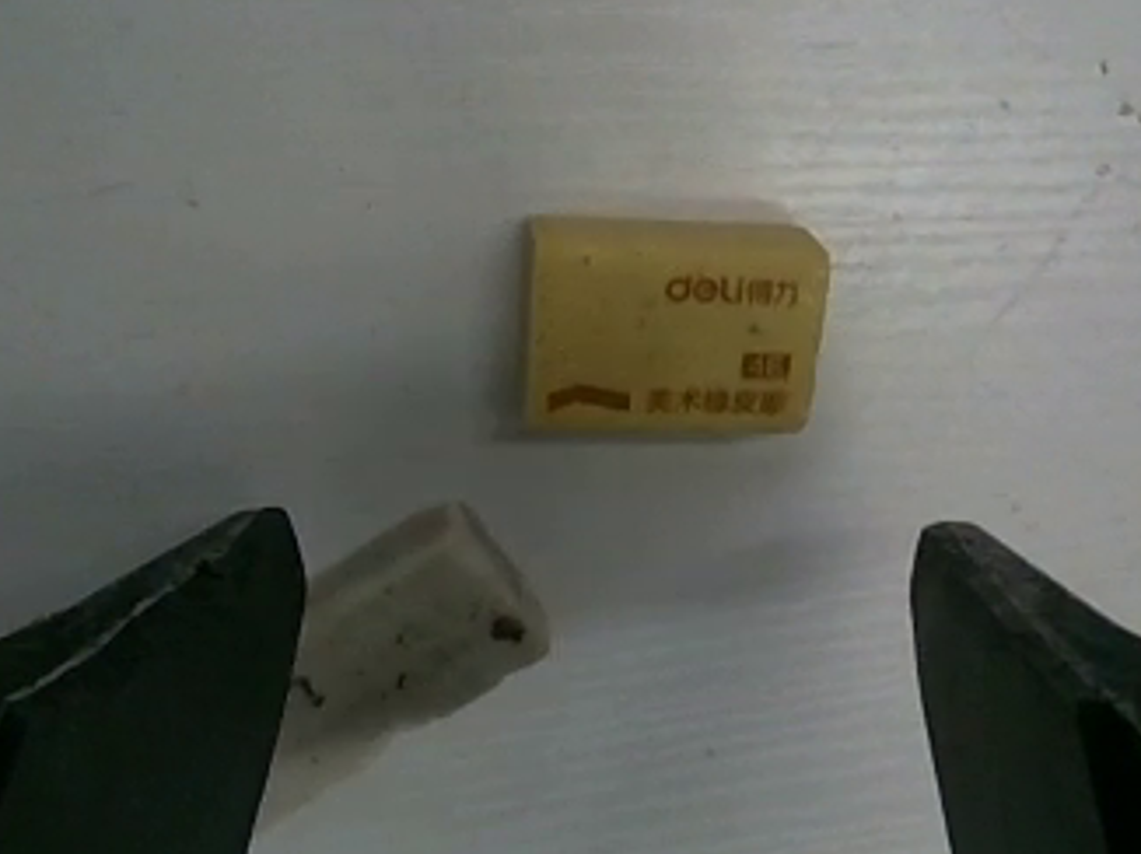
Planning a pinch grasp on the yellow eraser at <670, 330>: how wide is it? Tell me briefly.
Close to 1.3 in.
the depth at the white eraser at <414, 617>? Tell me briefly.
6.2 in from the camera.
